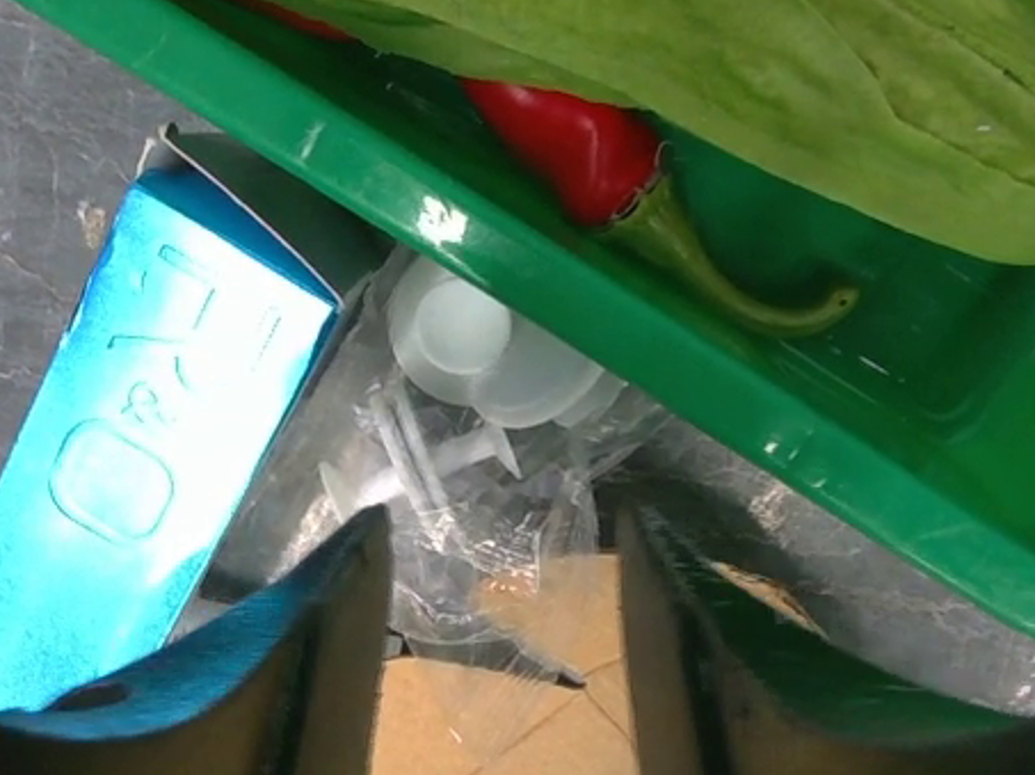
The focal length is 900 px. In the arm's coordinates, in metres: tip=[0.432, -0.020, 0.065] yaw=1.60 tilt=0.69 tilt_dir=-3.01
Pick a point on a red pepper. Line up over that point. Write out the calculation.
Red pepper: pixel (595, 152)
Where the gripper would land: (517, 479)
Gap right in the picture ≈ 0.016 m
Gap up in the picture ≈ 0.064 m
Picture right, in the arm's axes = (cos(yaw), sin(yaw)) = (cos(1.60), sin(1.60)) = (-0.029, 1.000)
Picture up, in the arm's axes = (-sin(yaw), cos(yaw)) = (-1.000, -0.029)
Move = gap right × picture right + gap up × picture up = 0.016 × (-0.029, 1.000) + 0.064 × (-1.000, -0.029) = (-0.064, 0.014) m
Goal = tip + move = (0.432, -0.020) + (-0.064, 0.014) = (0.368, -0.006) m
Distance to move = √((-0.064)² + 0.014²) = 0.066 m
Lined up to begin with (within 0.02 m)? 0.066 ≥ 0.02, so no
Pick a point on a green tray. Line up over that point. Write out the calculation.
Green tray: pixel (1020, 426)
Where the gripper would land: (517, 479)
Gap right in the picture ≈ 0.097 m
Gap up in the picture ≈ 0.013 m
Picture right, in the arm's axes = (cos(yaw), sin(yaw)) = (cos(1.60), sin(1.60)) = (-0.029, 1.000)
Picture up, in the arm's axes = (-sin(yaw), cos(yaw)) = (-1.000, -0.029)
Move = gap right × picture right + gap up × picture up = 0.097 × (-0.029, 1.000) + 0.013 × (-1.000, -0.029) = (-0.016, 0.097) m
Goal = tip + move = (0.432, -0.020) + (-0.016, 0.097) = (0.416, 0.077) m
Distance to move = √((-0.016)² + 0.097²) = 0.098 m
Lined up to begin with (within 0.02 m)? 0.098 ≥ 0.02, so no
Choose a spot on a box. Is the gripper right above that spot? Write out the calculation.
Box: pixel (229, 275)
Where the gripper would land: (517, 479)
Gap right in the picture ≈ -0.043 m
Gap up in the picture ≈ 0.043 m
Picture right, in the arm's axes = (cos(yaw), sin(yaw)) = (cos(1.60), sin(1.60)) = (-0.029, 1.000)
Picture up, in the arm's axes = (-sin(yaw), cos(yaw)) = (-1.000, -0.029)
Move = gap right × picture right + gap up × picture up = -0.043 × (-0.029, 1.000) + 0.043 × (-1.000, -0.029) = (-0.042, -0.044) m
Goal = tip + move = (0.432, -0.020) + (-0.042, -0.044) = (0.390, -0.064) m
Distance to move = √((-0.042)² + (-0.044)²) = 0.061 m
Lined up (within 0.02 m)? 0.061 ≥ 0.02, so no
